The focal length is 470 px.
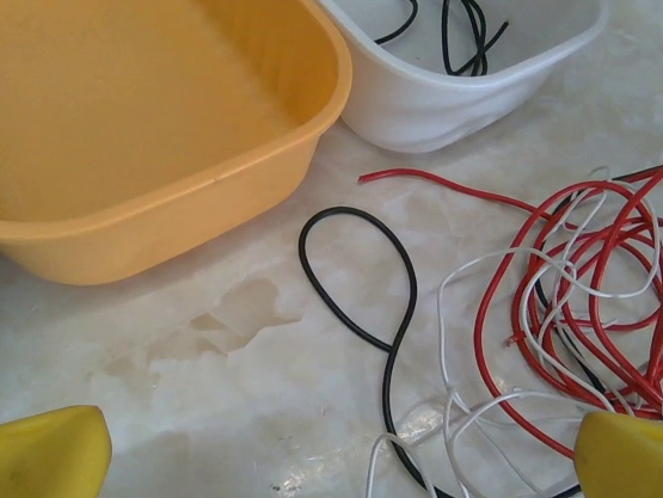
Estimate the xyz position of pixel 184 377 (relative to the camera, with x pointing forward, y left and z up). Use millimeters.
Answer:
(185, 58, -51)

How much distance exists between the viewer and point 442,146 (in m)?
0.253

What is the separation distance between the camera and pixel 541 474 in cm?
19.0

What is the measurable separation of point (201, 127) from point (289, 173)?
7.4 cm

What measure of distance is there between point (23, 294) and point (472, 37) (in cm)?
29.8

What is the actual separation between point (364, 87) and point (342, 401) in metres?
0.139

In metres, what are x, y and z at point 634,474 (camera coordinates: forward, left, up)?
(0.076, -0.051, -0.038)

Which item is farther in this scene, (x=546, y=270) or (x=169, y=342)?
(x=546, y=270)

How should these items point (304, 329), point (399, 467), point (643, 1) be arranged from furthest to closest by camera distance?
1. point (643, 1)
2. point (304, 329)
3. point (399, 467)

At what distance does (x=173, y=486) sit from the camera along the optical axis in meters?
0.167

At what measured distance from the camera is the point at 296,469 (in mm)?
176

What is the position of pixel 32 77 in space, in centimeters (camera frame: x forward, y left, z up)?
(23.7, 14.9, 8.6)

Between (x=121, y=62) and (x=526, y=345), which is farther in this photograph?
(x=121, y=62)

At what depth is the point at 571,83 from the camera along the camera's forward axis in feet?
1.045

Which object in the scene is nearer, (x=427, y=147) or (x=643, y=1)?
(x=427, y=147)

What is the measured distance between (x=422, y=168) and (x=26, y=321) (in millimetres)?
199

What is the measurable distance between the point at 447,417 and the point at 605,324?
0.101 m

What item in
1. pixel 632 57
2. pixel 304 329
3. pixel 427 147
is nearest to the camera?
pixel 304 329

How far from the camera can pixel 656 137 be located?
307mm

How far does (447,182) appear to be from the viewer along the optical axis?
25.2cm

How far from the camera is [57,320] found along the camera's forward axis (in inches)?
7.38

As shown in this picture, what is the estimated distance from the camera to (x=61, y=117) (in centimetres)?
22.9

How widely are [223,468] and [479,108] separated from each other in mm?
193
